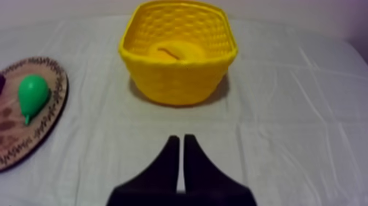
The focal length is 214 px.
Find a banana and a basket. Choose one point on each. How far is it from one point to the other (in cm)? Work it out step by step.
Banana: pixel (172, 52), depth ≈ 45.8 cm
Basket: pixel (178, 82), depth ≈ 31.0 cm
Gap in the image plane ≈ 8.4 cm
Depth gap = 45.8 - 31.0 = 14.8 cm
Distance = √(gap in the image plane² + depth gap²) = √(8.4² + 14.8²) = 17.0 cm
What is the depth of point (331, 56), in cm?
53.2
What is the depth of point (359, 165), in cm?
30.4
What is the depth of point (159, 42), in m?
0.470
